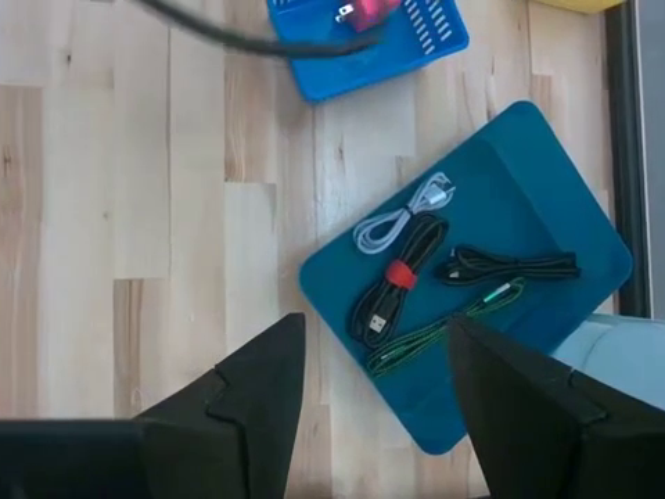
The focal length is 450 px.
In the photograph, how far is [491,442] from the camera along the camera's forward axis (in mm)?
83

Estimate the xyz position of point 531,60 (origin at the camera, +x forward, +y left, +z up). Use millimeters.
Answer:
(461, -205, 195)

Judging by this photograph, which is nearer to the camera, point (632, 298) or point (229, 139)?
point (229, 139)

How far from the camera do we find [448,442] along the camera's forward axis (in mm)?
344

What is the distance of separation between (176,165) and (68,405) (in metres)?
0.206

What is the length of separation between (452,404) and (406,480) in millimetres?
88

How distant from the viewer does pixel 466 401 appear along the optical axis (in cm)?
9.4

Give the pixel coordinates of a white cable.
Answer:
[402, 212]

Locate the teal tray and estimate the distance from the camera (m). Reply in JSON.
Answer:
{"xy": [473, 279], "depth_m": 0.414}

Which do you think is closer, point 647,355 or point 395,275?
point 647,355

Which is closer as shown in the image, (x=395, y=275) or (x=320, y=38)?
(x=395, y=275)

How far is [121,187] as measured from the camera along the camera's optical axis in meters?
0.364

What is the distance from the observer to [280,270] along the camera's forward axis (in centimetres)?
39.0

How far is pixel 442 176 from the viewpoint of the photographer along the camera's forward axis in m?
0.417

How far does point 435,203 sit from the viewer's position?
0.409m

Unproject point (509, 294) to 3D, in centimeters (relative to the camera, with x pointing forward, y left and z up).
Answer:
(41.7, -16.4, -4.2)

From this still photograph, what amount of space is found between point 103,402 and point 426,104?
38.2 cm

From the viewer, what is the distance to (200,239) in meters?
0.376

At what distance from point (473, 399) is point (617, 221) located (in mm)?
474
